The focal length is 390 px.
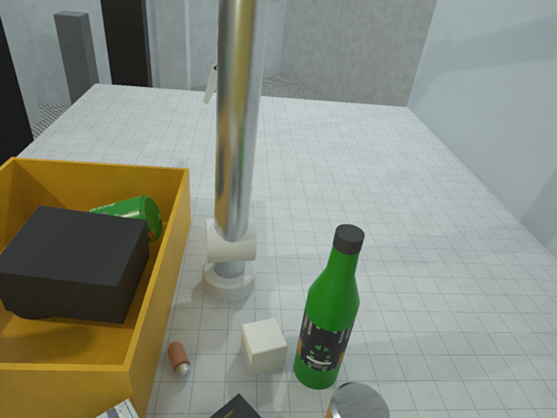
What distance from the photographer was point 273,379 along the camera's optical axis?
504 mm

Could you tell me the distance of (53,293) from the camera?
0.489 metres

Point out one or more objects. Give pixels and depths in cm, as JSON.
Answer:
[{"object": "box", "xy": [74, 265], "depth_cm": 49.1}, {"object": "block", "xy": [263, 346], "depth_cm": 48.7}, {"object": "bottle", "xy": [330, 312], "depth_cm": 42.0}, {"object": "plug", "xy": [179, 359], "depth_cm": 48.9}]

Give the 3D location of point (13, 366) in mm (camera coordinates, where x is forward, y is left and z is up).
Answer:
(358, 244, -145)

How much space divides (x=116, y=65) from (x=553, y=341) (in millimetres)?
1875

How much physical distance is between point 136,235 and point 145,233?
2.9 cm

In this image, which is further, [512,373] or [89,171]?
[89,171]

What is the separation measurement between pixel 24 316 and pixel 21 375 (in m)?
0.208

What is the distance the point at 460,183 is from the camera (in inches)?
39.89

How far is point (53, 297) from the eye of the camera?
494mm

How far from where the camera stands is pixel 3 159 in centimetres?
129.6

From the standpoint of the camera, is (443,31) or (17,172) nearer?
(17,172)

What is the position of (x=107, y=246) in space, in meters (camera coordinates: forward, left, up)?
(0.522, 0.230, -0.050)

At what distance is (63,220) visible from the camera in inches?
21.47

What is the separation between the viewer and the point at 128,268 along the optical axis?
0.514 metres

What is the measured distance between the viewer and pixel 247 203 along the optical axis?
0.522 m

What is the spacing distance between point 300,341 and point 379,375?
13.2 cm

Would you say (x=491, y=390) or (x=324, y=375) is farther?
(x=491, y=390)
